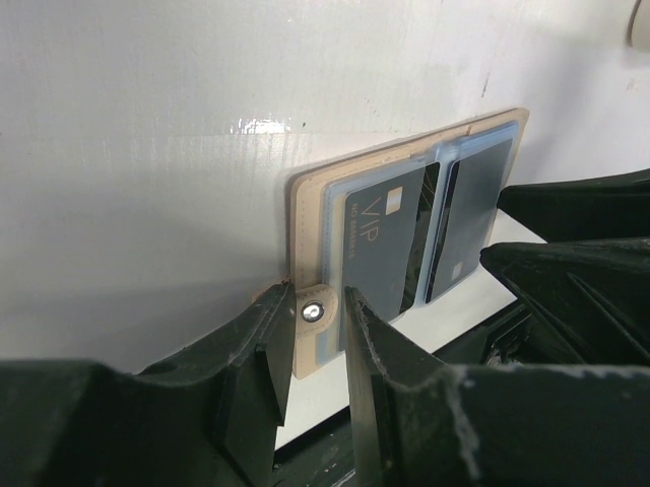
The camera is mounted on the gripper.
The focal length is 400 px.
Query: Please report how much more distance separates the camera from point [373, 129] than from point [155, 259].
Result: 35 millimeters
Query: In this image, is point [378, 90] over 300 millimeters away from the camera?
Result: no
Query: Estimate the camera's range to point [253, 208].
Result: 129 millimeters
